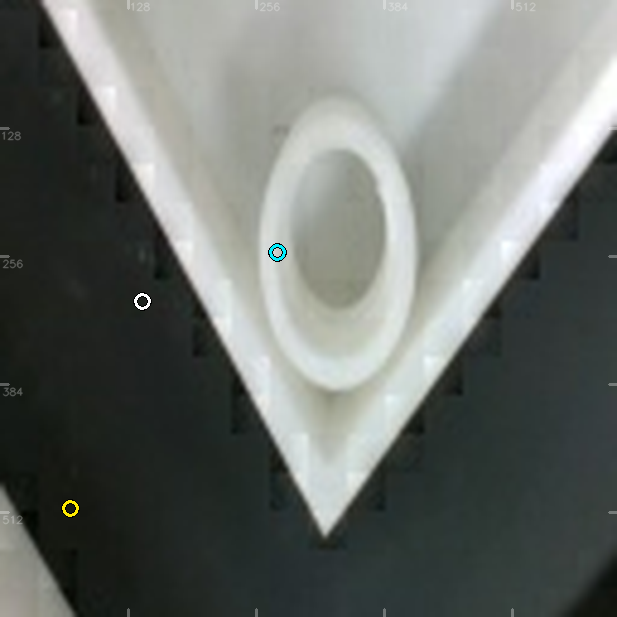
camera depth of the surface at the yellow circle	7.7 in.
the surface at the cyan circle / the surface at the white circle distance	1.9 in.
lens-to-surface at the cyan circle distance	6.1 in.
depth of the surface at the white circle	7.4 in.
